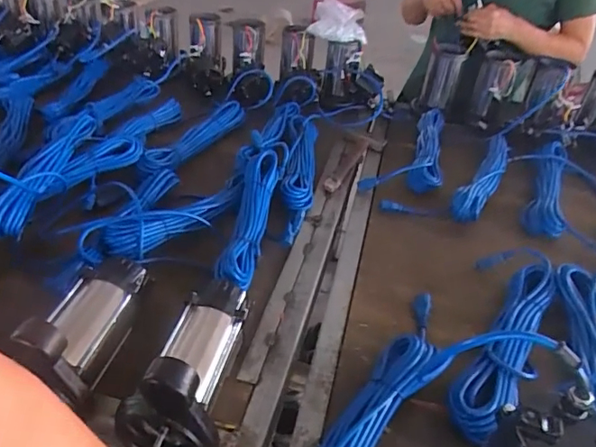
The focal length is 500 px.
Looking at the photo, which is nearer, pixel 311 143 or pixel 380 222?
pixel 380 222

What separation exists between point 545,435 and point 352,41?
3.389ft

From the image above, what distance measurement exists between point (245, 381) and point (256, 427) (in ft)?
0.222

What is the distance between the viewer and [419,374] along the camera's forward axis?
65.2 cm

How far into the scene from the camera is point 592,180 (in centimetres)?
116.6

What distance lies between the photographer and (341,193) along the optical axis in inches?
41.53

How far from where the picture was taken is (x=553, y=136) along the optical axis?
1215 millimetres

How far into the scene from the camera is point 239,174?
3.264ft

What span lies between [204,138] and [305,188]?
0.318 metres

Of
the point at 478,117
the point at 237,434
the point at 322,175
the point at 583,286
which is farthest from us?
the point at 478,117

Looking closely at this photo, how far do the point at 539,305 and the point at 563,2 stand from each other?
89.7cm

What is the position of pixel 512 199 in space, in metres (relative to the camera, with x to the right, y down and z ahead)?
(0.453, -0.051, 1.093)

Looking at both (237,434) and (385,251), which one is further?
(385,251)

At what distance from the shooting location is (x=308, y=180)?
1.040m

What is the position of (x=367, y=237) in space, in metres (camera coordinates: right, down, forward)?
(0.131, 0.027, 0.963)

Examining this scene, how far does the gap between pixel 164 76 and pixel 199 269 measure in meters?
0.757

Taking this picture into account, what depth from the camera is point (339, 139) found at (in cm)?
125.2

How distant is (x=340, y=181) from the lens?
1065 mm

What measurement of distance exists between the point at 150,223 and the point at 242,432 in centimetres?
37.4

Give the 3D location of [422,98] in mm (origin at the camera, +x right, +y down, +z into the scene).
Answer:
(329, -332, 1355)

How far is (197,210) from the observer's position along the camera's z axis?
34.44 inches

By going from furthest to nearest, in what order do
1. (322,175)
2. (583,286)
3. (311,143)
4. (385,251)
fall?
(311,143) > (322,175) > (385,251) > (583,286)

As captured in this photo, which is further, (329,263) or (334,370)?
(329,263)
